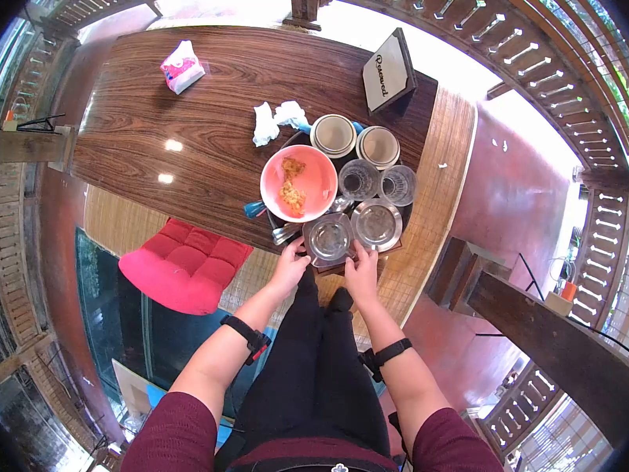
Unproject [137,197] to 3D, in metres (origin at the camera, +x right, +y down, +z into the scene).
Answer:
(-0.506, -0.109, 0.549)

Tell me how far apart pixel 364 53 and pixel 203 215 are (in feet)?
2.001

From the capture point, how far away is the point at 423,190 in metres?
0.938

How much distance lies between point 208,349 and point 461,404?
1.914 metres

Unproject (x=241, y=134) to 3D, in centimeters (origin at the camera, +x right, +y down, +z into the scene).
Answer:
(-17.8, -24.8, 53.4)

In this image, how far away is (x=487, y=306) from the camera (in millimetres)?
687

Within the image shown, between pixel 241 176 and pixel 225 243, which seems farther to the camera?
pixel 225 243

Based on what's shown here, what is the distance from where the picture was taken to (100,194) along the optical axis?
91.4 centimetres

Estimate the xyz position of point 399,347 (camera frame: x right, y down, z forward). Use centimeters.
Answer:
(14.1, 18.6, 35.2)

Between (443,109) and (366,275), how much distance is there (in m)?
0.910

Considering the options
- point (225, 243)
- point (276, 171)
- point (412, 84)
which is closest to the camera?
point (412, 84)

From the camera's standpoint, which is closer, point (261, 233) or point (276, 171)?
point (276, 171)

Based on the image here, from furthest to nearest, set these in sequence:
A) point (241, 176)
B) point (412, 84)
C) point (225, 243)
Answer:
point (225, 243) → point (241, 176) → point (412, 84)

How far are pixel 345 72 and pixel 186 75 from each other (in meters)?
0.411

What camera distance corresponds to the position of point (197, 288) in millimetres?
686

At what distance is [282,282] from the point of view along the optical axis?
0.423 m

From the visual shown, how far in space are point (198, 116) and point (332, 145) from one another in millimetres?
360

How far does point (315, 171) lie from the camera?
0.504 metres

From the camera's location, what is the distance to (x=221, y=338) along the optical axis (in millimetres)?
327

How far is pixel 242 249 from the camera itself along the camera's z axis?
2.950 ft

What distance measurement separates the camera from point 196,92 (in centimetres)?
51.1

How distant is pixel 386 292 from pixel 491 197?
0.706 metres

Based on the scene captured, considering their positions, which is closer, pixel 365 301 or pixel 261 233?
pixel 365 301
